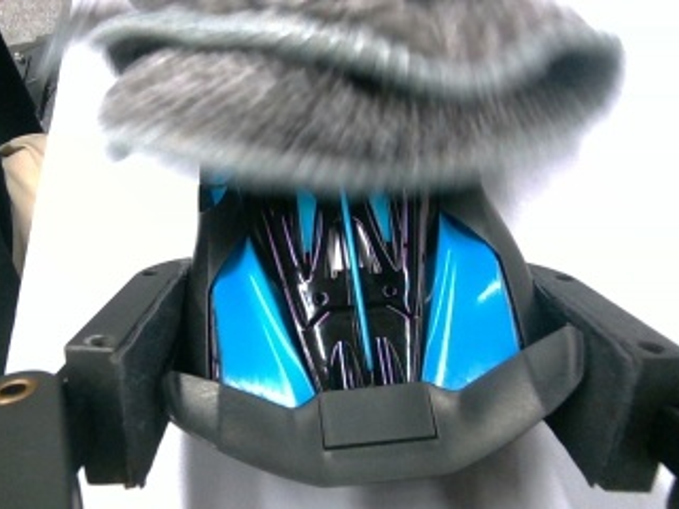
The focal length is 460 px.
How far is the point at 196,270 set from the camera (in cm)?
8.2

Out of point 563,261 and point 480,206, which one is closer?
point 480,206

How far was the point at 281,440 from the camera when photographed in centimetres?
6.1

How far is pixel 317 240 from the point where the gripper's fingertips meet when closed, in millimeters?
29

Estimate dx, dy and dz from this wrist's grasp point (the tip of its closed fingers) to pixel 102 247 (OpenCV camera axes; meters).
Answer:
(-0.066, -0.009, 0.012)

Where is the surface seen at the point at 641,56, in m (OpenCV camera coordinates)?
(0.094, -0.062, 0.151)

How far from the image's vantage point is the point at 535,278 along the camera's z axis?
3.40 inches

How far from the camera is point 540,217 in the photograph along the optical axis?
124 mm

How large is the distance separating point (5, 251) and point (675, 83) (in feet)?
0.896

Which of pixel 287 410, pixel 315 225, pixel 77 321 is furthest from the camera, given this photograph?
pixel 77 321

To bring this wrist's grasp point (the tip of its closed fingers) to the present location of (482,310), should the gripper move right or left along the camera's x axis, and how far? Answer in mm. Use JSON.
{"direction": "right", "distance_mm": 23}

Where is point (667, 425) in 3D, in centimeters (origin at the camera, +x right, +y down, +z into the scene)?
(4.2, 2.2, 6.3)

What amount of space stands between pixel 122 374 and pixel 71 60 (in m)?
0.154

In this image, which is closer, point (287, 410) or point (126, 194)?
point (287, 410)

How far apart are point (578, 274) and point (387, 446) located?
79 mm

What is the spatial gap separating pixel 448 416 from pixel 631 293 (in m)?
0.076

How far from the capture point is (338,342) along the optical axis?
0.078 m

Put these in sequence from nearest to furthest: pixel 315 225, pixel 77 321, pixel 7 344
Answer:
pixel 315 225, pixel 77 321, pixel 7 344

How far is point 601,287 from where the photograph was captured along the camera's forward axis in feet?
0.376

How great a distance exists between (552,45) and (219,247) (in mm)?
72

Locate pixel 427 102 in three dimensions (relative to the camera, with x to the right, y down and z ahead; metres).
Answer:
(0.016, -0.028, 0.086)

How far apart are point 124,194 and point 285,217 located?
0.071m

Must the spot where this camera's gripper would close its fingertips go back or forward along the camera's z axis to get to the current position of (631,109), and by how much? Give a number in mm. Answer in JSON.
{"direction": "forward", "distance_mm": 29}

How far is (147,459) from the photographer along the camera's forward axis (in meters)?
0.067

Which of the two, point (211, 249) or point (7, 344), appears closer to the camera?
point (211, 249)

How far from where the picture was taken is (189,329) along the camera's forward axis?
3.05 inches

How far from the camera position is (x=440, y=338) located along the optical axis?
7.4 cm
